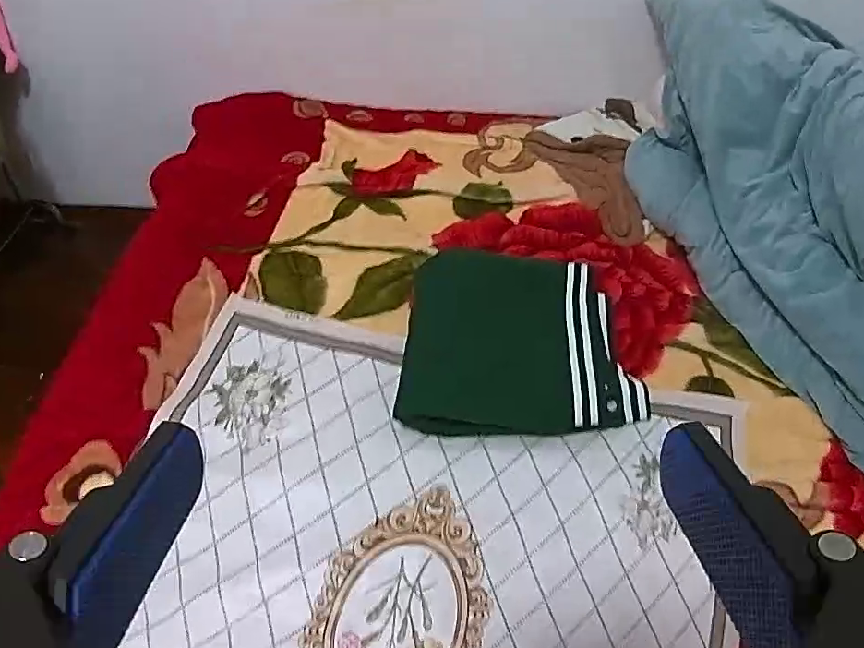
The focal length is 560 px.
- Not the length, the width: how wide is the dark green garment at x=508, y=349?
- Approx. 29.9 cm.
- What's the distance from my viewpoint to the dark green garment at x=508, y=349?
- Approx. 78.7 cm.
